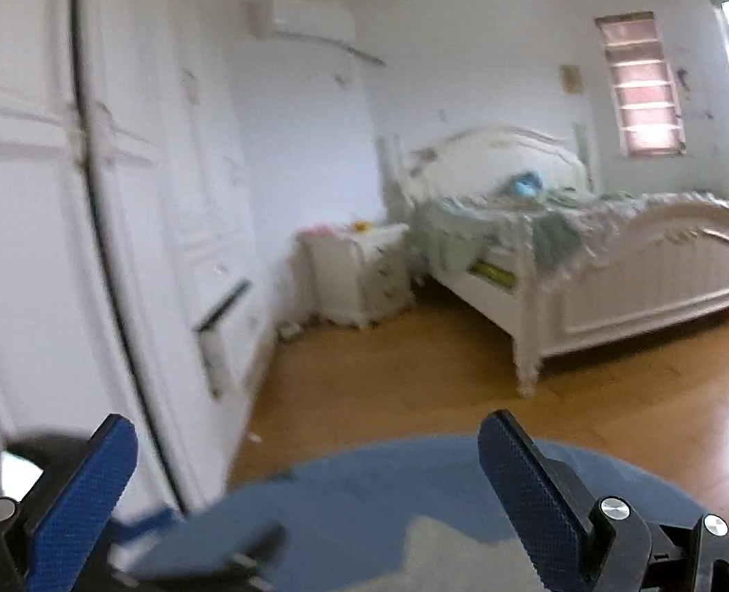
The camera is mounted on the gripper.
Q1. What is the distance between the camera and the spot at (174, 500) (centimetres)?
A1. 84.2 cm

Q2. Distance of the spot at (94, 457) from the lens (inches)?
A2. 3.1 in

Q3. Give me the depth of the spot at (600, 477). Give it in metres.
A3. 0.363 m

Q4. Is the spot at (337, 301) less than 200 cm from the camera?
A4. no

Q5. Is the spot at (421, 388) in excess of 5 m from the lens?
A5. no

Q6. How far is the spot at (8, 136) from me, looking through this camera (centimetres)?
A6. 43.6 cm

